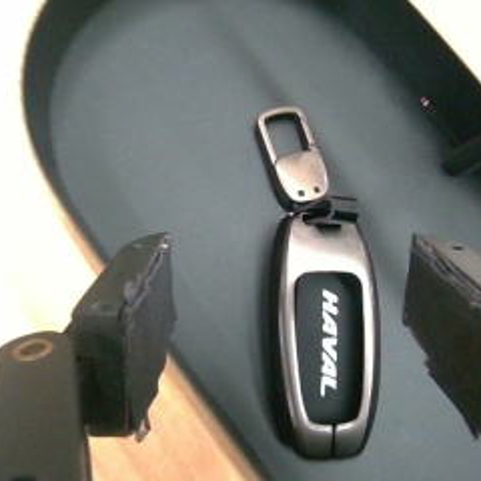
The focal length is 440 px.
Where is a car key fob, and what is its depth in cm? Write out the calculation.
Location: (325, 317)
Edge pixels: (271, 335), (377, 335)
Size in the image = 377 - 271 = 106 px
Real size: about 3.8 cm
Distance = focal length * real size / size in the image = 440 * 3.8 / 106 = 15.8 cm
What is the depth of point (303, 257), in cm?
16.2
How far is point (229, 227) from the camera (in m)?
0.174
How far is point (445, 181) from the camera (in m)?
0.190
